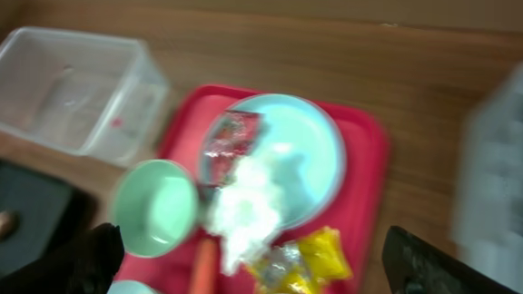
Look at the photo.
> Before approaching the yellow snack wrapper @ x=305, y=263, how far must I move horizontally and vertically to be lined up? Say it as you would aloud.
right: six centimetres and down: nineteen centimetres
> How far do the arm's fingertips sit from the light blue round plate @ x=300, y=135? Say it as you would aloud.
thirty-one centimetres
> What's the forward offset of the yellow snack wrapper @ x=305, y=263 from the fingertips along the tool axis? Say it as you would aloud.
sixteen centimetres
